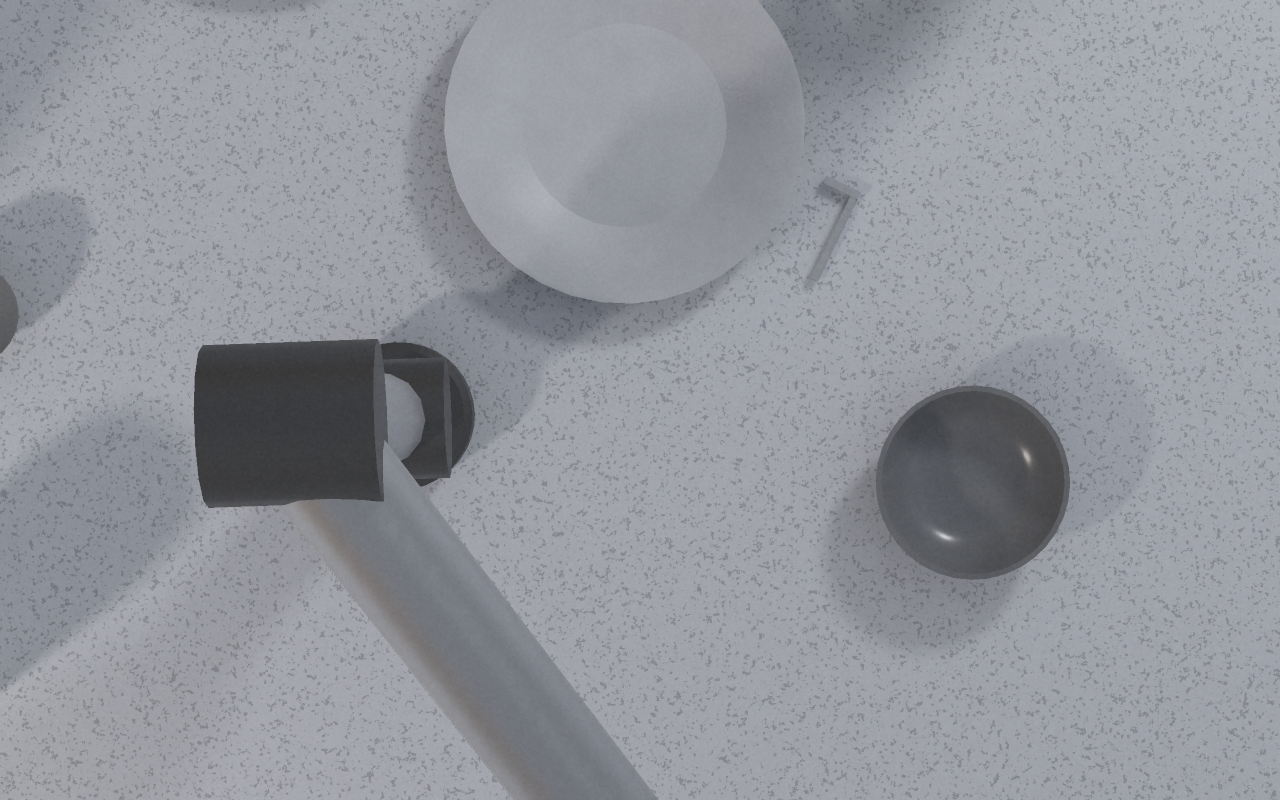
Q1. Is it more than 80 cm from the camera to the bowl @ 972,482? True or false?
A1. True.

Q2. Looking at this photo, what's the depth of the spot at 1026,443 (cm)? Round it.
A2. 173

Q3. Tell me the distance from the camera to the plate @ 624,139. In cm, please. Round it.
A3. 173

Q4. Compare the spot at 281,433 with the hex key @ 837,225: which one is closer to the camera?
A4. spot at 281,433

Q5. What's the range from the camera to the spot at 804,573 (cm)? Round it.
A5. 174

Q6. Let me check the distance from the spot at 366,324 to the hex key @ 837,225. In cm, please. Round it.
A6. 26

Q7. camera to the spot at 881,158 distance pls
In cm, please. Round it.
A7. 173

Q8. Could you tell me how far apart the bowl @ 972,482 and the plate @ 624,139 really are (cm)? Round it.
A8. 27

